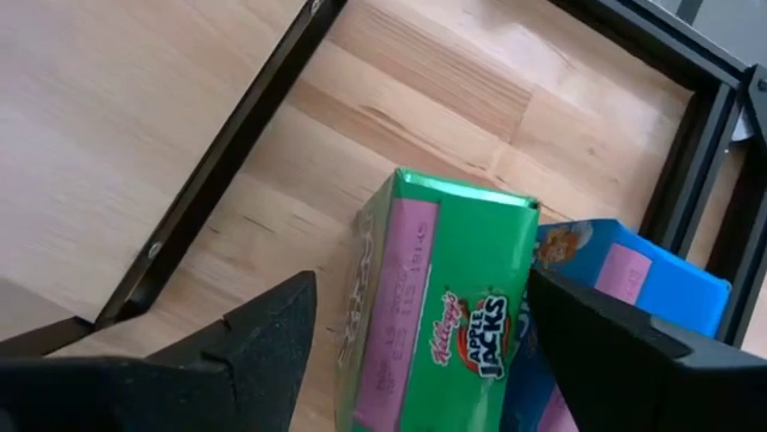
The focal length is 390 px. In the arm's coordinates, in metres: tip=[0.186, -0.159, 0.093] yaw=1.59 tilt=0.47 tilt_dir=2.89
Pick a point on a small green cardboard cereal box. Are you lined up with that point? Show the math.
Small green cardboard cereal box: at (446, 232)
Where the gripper would land: (430, 281)
Gap right in the picture ≈ 0.001 m
Gap up in the picture ≈ 0.014 m
Picture right, in the arm's axes = (cos(yaw), sin(yaw)) = (cos(1.59), sin(1.59)) = (-0.019, 1.000)
Picture up, in the arm's axes = (-sin(yaw), cos(yaw)) = (-1.000, -0.019)
Move = gap right * picture right + gap up * picture up = 0.001 * (-0.019, 1.000) + 0.014 * (-1.000, -0.019) = (-0.014, 0.001) m
Goal = tip + move = (0.186, -0.159) + (-0.014, 0.001) = (0.172, -0.158) m
Distance to move = sqrt((-0.014)^2 + 0.001^2) = 0.014 m
Lined up (within 0.02 m)? 0.014 < 0.02, so yes
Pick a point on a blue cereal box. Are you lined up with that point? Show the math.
Blue cereal box: at (590, 250)
Where the gripper would land: (430, 281)
Gap right in the picture ≈ 0.048 m
Gap up in the picture ≈ 0.009 m
Picture right, in the arm's axes = (cos(yaw), sin(yaw)) = (cos(1.59), sin(1.59)) = (-0.019, 1.000)
Picture up, in the arm's axes = (-sin(yaw), cos(yaw)) = (-1.000, -0.019)
Move = gap right * picture right + gap up * picture up = 0.048 * (-0.019, 1.000) + 0.009 * (-1.000, -0.019) = (-0.010, 0.048) m
Goal = tip + move = (0.186, -0.159) + (-0.010, 0.048) = (0.176, -0.111) m
Distance to move = sqrt((-0.010)^2 + 0.048^2) = 0.049 m
Lined up (within 0.02 m)? 0.049 >= 0.02, so no
